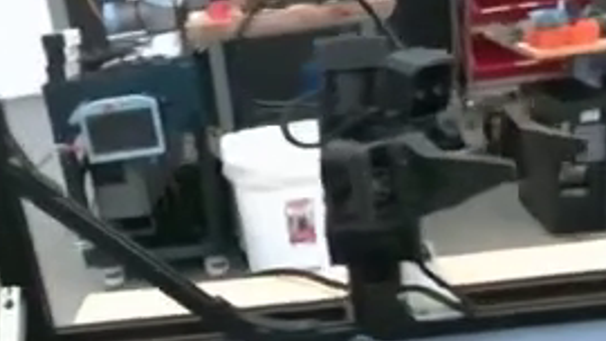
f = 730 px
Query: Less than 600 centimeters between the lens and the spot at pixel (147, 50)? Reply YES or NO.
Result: YES.
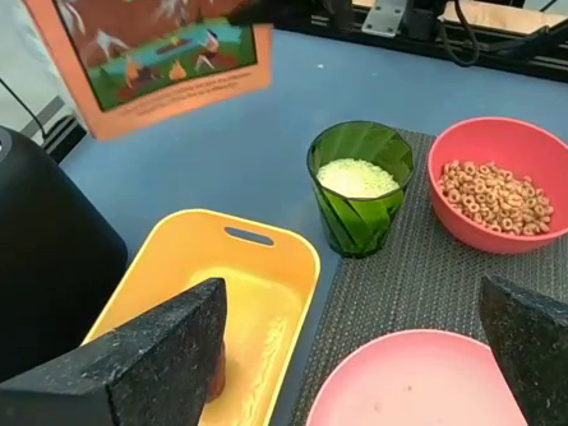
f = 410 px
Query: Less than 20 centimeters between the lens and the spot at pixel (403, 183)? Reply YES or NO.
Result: NO.
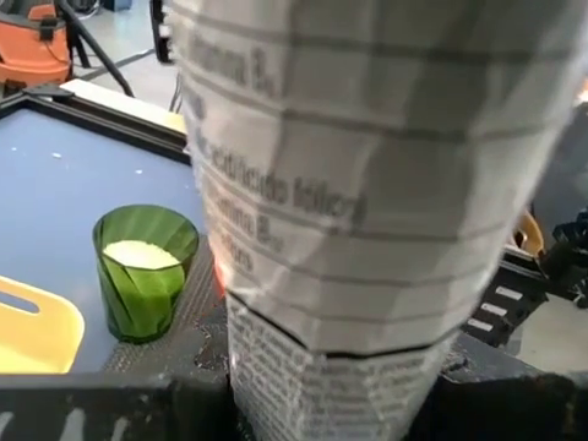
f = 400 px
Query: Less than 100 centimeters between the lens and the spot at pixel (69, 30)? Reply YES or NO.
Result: NO.
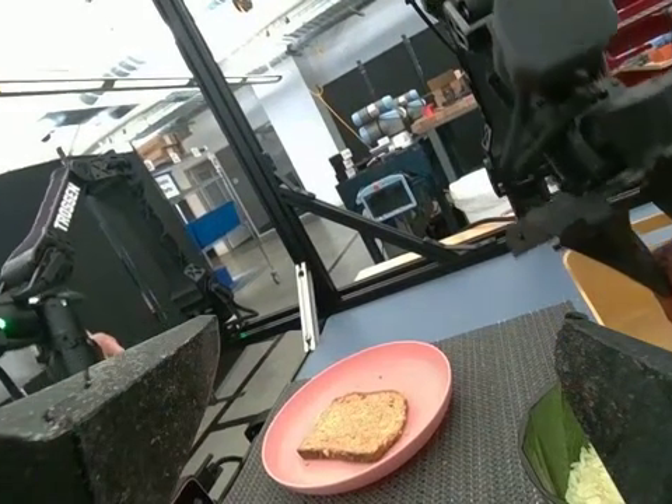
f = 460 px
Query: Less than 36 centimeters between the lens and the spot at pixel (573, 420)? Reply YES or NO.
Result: YES.
